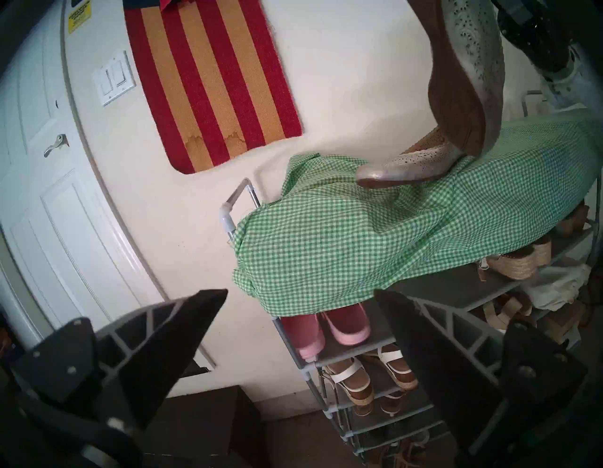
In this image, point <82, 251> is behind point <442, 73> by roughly 49.5 cm.
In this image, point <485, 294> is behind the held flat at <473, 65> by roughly 26.2 cm.
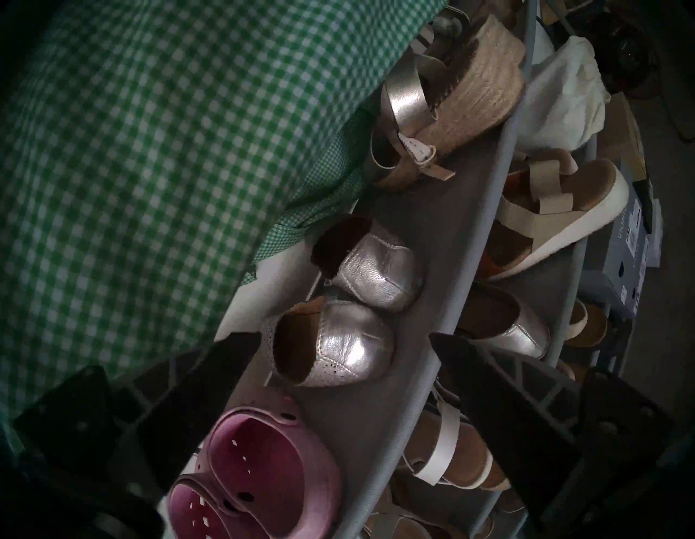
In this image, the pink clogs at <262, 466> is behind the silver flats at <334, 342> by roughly 5.1 cm.
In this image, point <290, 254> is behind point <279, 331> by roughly 8.4 cm.
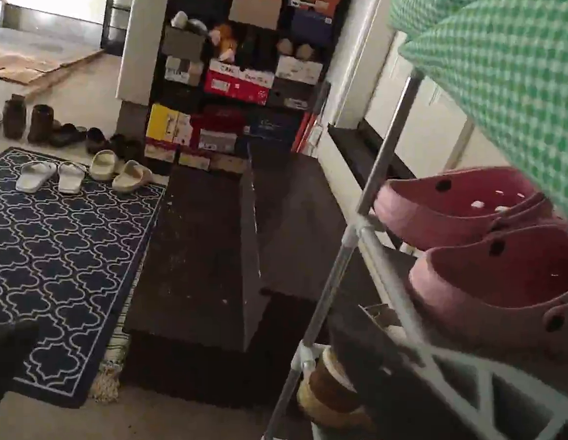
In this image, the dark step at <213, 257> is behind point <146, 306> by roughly 28.6 cm.
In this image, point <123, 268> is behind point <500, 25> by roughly 125.5 cm.
